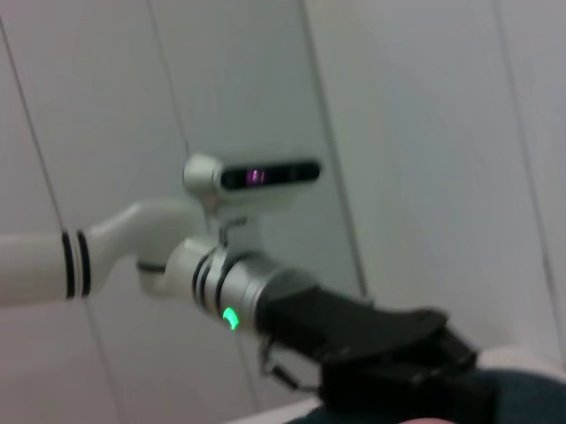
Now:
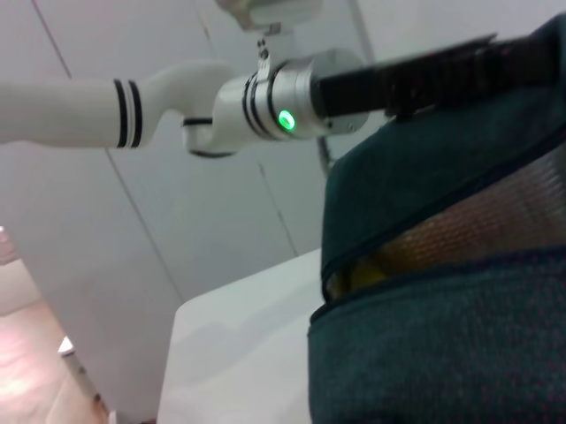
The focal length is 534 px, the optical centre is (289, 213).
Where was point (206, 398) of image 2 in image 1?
out of view
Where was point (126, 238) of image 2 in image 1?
[65, 362]
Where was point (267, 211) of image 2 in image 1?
[218, 351]
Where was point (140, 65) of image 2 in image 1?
[113, 198]
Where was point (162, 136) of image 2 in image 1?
[123, 264]
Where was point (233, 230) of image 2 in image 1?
[180, 366]
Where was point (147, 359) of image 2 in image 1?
out of view
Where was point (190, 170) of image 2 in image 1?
[146, 300]
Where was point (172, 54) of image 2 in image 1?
[146, 191]
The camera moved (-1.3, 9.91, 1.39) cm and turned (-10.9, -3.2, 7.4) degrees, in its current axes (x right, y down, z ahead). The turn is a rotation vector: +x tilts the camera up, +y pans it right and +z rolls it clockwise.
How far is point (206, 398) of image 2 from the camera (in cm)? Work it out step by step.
In image 1: out of view, so can't triangulate
Depth ≈ 50.8 cm
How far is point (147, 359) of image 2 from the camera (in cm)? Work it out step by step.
In image 1: out of view, so can't triangulate
Depth ≈ 149.2 cm
